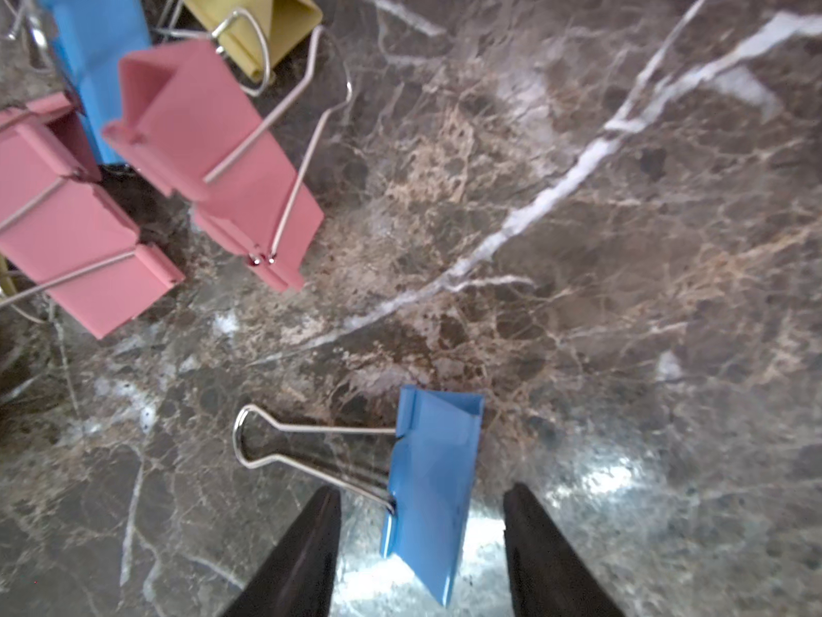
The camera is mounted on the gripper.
What is the projected distance from the fingertips to the pink binder clip near (189, 129) along the approach direction (millimetres)? Number only.

11

How far are you from the blue clip near (442, 485)? Measure from the fingertips. Answer in millimetres. Number only.

8

How much do I need to move up or down, in my own frame, to center the gripper on the pink binder clip near (189, 129) (millimetres)? Number only. Count down as positive.

-87

If I wanted my jaws lined up with the pink binder clip near (189, 129), how far would I slide sideways (millimetres)? Number only. Use signs: + is right.

-44

